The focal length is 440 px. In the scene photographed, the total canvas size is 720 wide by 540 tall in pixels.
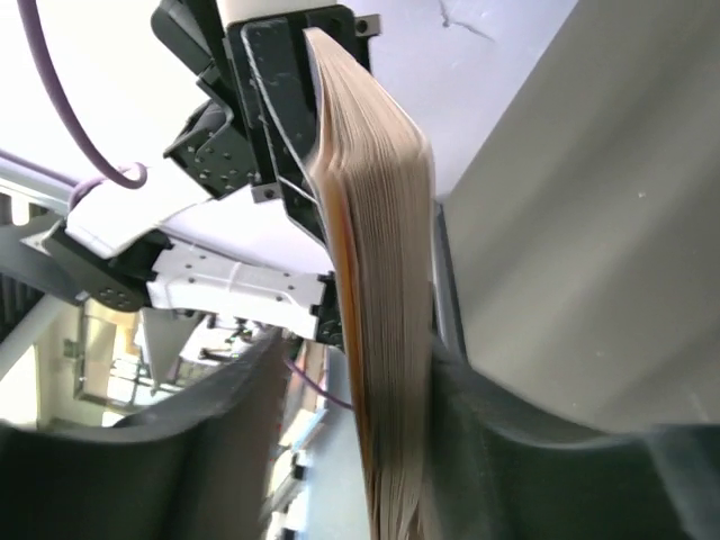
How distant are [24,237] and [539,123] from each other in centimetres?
88.4

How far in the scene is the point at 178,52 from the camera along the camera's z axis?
0.292 meters

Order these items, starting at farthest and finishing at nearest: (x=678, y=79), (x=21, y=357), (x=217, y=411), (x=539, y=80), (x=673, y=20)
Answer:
1. (x=21, y=357)
2. (x=539, y=80)
3. (x=673, y=20)
4. (x=678, y=79)
5. (x=217, y=411)

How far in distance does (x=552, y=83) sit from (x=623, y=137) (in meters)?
0.177

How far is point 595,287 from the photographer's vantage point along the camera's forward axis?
0.330 meters

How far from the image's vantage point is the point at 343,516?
62.1 centimetres

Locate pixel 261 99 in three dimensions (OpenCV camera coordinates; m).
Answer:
(-0.050, -0.089, 0.224)

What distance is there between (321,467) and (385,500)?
0.738m

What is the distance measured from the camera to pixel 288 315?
505 millimetres

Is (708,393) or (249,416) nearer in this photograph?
(249,416)

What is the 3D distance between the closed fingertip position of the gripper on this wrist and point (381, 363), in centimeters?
4.7

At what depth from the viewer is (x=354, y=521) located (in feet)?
1.908

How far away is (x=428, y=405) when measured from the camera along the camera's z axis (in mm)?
107

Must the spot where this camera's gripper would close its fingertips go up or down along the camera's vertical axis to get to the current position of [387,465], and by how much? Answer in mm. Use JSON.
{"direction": "down", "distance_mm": 28}

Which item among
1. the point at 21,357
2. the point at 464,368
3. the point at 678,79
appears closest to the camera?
the point at 464,368

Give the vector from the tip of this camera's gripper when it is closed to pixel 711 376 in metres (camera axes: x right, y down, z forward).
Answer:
(0.189, 0.034, 0.081)

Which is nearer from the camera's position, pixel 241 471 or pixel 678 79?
pixel 241 471

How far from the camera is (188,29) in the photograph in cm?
27.4

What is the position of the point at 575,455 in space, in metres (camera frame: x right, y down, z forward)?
(0.021, 0.018, 0.043)

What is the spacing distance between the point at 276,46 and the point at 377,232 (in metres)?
0.151

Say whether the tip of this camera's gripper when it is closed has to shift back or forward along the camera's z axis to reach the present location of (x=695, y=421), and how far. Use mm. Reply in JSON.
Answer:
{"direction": "forward", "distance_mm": 80}

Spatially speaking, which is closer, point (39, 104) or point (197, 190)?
point (197, 190)

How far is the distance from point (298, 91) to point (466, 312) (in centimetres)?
36.2

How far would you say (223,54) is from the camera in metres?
0.280

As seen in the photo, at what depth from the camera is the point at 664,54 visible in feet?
1.125

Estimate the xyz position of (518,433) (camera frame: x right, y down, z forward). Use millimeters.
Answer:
(23, 23, 63)

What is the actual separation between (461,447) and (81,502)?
5.9 cm
